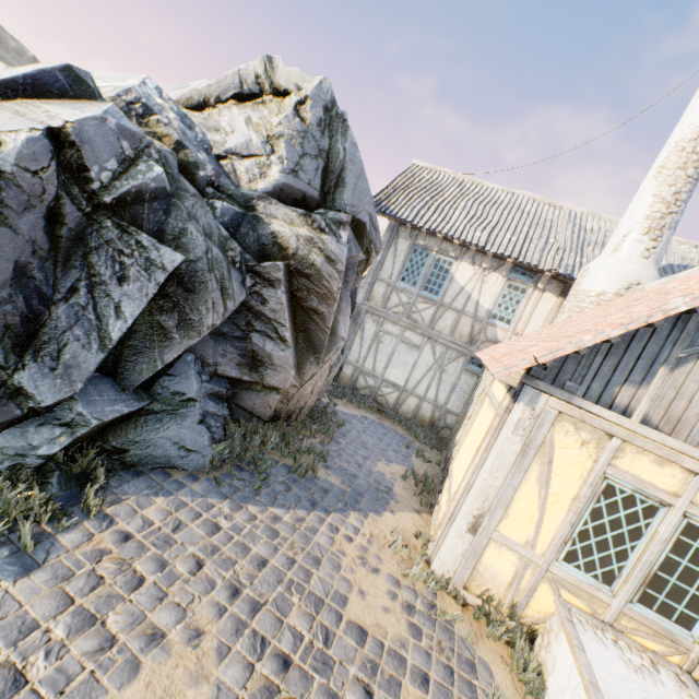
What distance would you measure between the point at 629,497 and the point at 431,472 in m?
4.67

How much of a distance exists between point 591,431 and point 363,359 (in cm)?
791

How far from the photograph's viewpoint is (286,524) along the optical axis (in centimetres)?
475

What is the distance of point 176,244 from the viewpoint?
516 cm

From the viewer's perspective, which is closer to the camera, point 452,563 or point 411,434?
point 452,563

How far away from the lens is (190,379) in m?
5.52

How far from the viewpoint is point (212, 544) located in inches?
156

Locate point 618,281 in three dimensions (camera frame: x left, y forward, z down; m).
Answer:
(-6.43, 8.34, -1.63)

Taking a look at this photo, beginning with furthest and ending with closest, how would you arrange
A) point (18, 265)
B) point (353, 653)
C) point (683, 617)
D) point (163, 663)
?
point (683, 617) > point (18, 265) > point (353, 653) > point (163, 663)

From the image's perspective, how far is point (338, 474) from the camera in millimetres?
6566

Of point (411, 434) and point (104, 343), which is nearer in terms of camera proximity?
point (104, 343)

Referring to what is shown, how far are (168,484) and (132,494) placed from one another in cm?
45

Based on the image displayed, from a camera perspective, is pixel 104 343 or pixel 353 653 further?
pixel 104 343

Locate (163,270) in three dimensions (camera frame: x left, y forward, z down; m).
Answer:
(2.44, 4.57, -1.04)

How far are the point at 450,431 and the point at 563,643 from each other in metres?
6.96

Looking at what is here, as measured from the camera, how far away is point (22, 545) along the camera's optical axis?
3141mm

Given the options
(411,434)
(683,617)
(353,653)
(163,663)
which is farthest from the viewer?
(411,434)

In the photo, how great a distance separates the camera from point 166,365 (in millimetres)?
5266

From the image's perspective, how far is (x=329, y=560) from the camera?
14.6 ft

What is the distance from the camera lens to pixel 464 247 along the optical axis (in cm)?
1063

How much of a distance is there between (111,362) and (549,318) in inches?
410

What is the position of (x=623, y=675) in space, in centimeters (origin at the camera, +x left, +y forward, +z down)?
(-278, 355, 332)

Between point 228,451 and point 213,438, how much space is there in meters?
0.32
